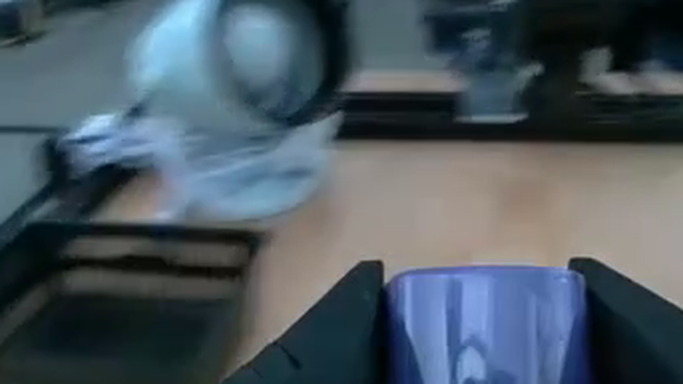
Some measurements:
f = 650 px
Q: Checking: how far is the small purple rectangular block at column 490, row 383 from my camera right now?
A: about 7.9 cm
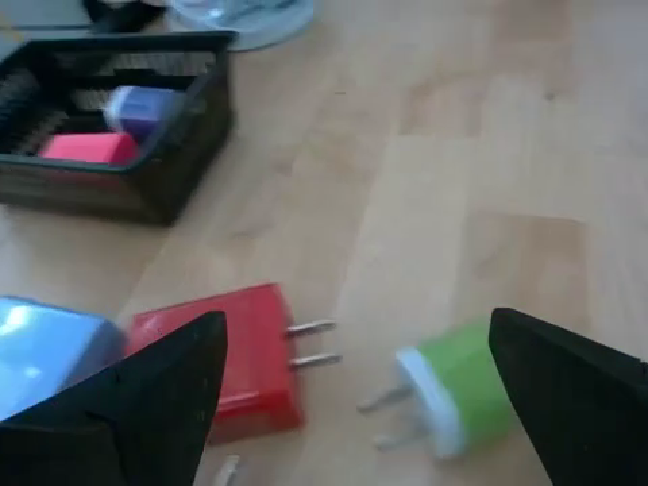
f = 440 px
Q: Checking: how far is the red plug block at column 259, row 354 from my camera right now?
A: about 14.0 cm
